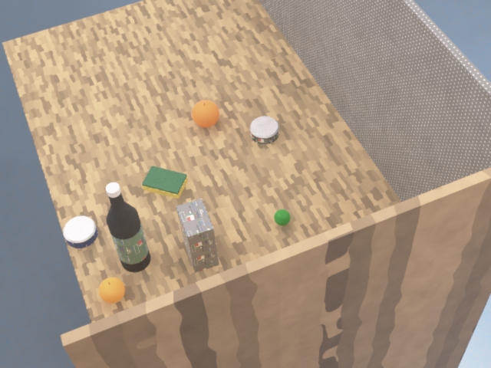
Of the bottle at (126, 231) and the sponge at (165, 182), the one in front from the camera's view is the bottle.
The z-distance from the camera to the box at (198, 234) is 167 cm.
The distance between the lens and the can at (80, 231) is 184 cm.
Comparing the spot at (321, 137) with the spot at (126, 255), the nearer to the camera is the spot at (126, 255).
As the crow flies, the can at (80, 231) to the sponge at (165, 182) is 26 cm.
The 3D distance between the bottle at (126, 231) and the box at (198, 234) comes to 17 cm.
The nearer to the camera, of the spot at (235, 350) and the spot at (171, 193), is the spot at (235, 350).
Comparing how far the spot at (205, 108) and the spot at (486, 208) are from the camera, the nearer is the spot at (486, 208).
